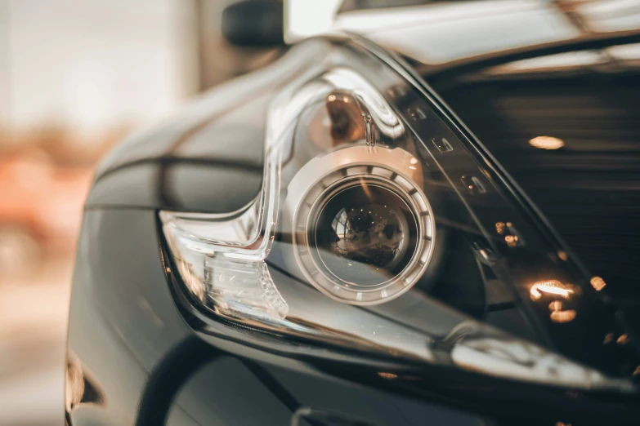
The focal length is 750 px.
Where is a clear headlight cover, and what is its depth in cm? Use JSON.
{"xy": [392, 240], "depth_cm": 56.8}
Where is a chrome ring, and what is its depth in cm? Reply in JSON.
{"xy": [344, 175], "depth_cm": 57.4}
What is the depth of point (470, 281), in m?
0.56
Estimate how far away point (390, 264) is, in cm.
56.9
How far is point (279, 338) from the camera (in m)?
0.57
